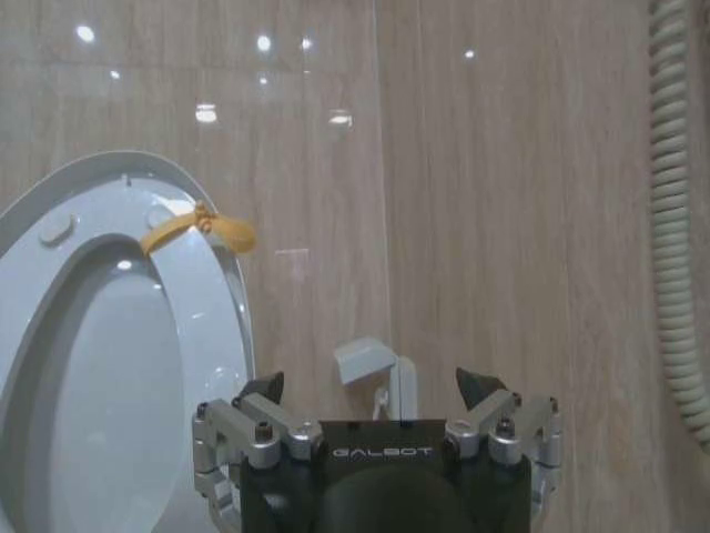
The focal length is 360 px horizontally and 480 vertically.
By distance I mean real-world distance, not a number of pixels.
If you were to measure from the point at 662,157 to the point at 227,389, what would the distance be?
17.15 inches

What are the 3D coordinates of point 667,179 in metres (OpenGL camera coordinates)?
(0.194, 0.043, -0.224)

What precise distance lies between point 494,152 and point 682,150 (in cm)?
20.2

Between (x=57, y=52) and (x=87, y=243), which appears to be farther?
(x=57, y=52)

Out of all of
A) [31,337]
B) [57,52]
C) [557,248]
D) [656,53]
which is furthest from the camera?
[57,52]

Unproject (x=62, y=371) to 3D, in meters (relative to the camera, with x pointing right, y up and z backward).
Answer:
(-0.394, -0.101, -0.477)

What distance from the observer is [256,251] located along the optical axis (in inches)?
30.02

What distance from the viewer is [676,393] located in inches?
8.67

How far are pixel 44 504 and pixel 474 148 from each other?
0.629 meters

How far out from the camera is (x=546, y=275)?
1.083 feet

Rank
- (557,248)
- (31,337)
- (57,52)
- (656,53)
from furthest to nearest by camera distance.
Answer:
1. (57,52)
2. (31,337)
3. (557,248)
4. (656,53)

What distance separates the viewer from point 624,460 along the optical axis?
0.255 m

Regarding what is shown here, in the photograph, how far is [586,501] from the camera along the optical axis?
0.289 metres

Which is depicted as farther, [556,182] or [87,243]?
[87,243]

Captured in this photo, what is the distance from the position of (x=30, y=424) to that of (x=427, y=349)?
55.4 cm

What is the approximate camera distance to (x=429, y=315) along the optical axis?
1.937ft

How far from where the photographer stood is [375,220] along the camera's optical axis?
0.803m

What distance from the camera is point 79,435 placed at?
1.537 feet

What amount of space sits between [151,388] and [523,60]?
1.798 ft

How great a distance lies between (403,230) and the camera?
2.301ft

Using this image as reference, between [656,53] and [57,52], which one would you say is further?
[57,52]

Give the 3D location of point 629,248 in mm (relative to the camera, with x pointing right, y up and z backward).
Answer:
(190, 12, -249)

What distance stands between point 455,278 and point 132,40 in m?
0.761
